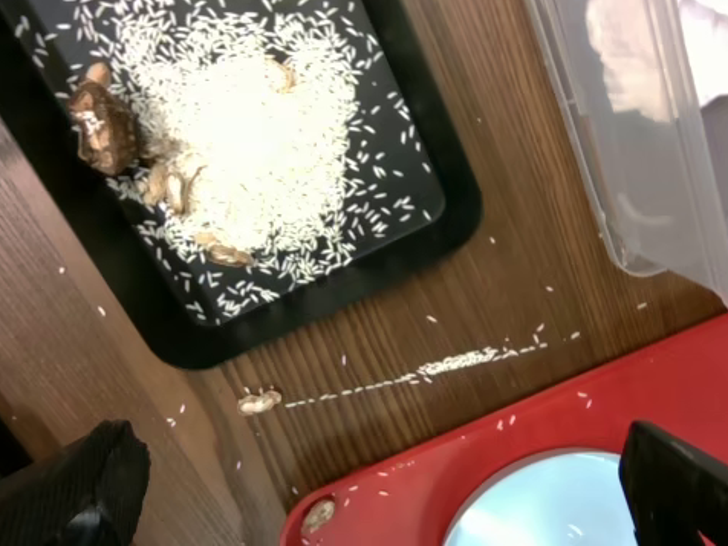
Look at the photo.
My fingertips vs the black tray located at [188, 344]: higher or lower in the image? lower
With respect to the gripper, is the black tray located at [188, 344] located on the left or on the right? left
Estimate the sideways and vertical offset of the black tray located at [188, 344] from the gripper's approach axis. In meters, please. 0.109 meters to the left; 0.087 meters down
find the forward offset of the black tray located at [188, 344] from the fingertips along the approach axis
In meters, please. 0.161 meters
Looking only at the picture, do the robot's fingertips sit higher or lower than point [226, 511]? higher
